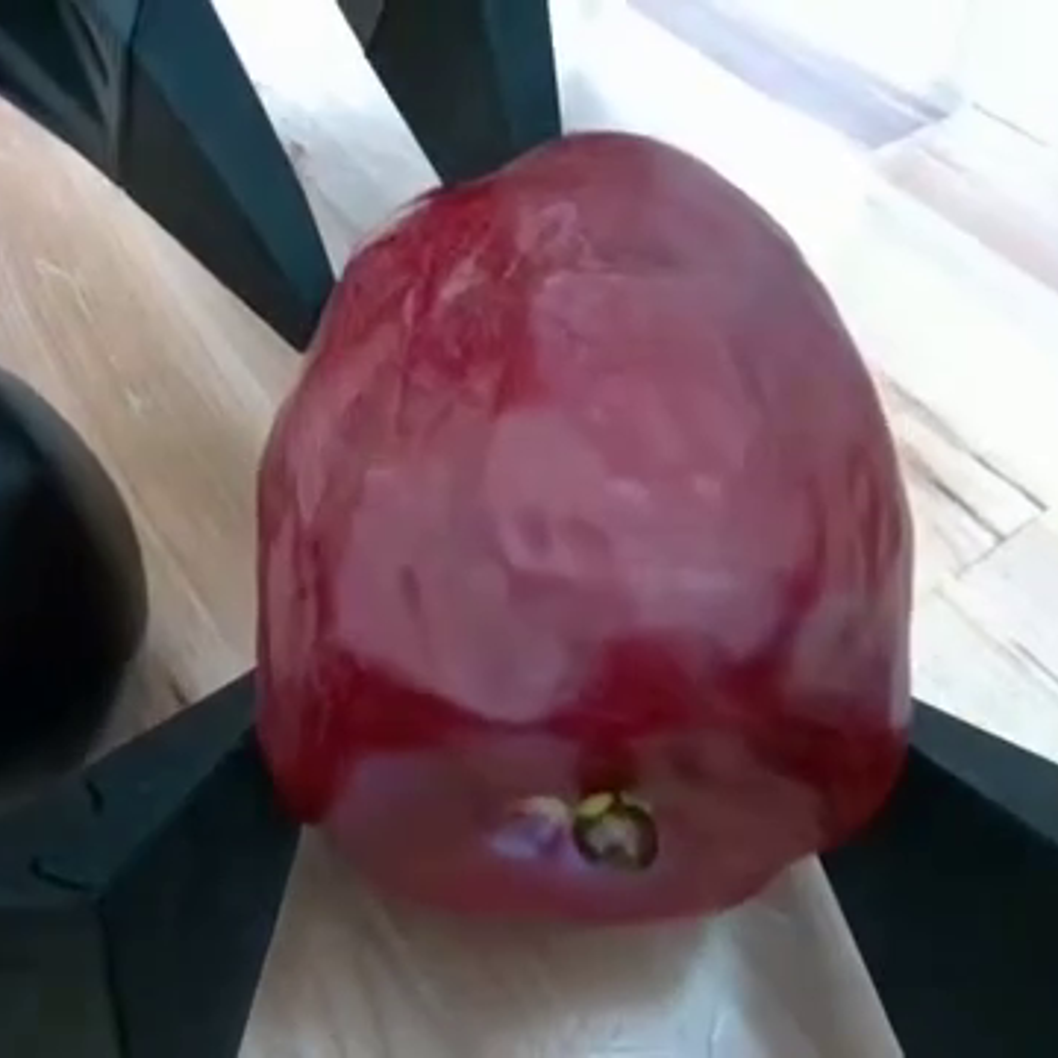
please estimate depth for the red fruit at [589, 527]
Around 6.9 cm.
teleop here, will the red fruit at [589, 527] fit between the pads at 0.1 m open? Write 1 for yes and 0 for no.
1
